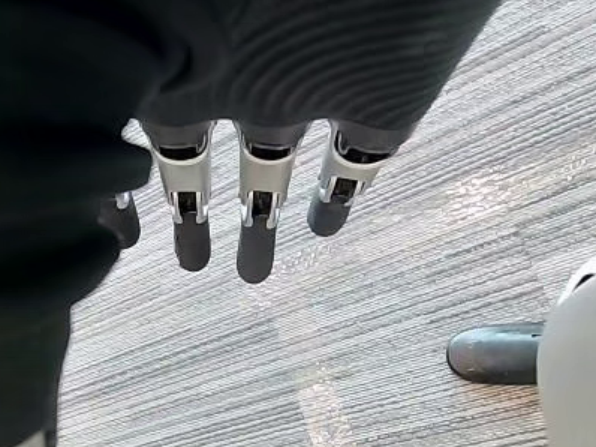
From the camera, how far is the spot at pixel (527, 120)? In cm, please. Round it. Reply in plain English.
Measured from the camera, the spot at pixel (527, 120) is 57 cm away.
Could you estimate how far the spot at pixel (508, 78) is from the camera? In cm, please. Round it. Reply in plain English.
The scene depth at the spot at pixel (508, 78) is 58 cm.
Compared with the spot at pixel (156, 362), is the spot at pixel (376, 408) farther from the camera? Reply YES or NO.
NO
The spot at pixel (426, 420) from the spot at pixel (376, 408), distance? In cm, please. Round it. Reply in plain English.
The Euclidean distance from the spot at pixel (426, 420) to the spot at pixel (376, 408) measures 6 cm.
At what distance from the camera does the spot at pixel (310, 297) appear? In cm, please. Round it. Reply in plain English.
In camera coordinates, the spot at pixel (310, 297) has a depth of 60 cm.
